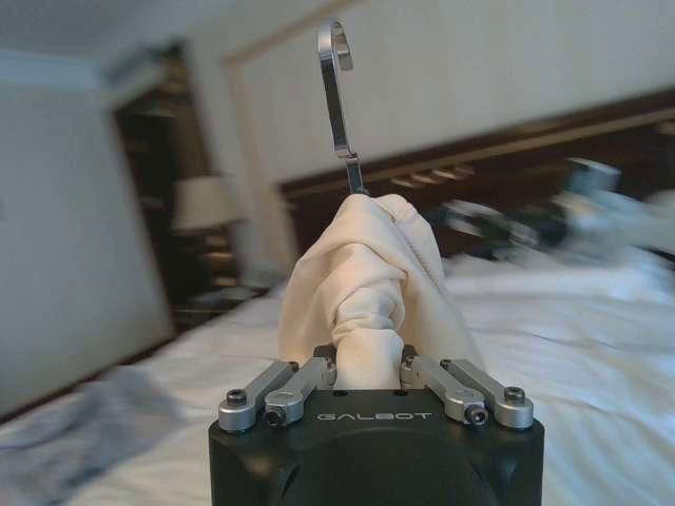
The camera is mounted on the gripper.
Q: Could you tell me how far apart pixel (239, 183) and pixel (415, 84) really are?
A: 1.32 metres
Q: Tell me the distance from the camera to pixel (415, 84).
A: 1.93 metres
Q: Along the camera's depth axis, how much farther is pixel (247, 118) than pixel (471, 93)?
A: 0.74 metres
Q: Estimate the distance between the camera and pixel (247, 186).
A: 2.69 metres
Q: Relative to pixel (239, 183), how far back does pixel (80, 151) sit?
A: 0.46 metres
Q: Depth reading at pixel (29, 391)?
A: 2.80 metres
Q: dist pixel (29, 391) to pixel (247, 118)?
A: 2.37 metres
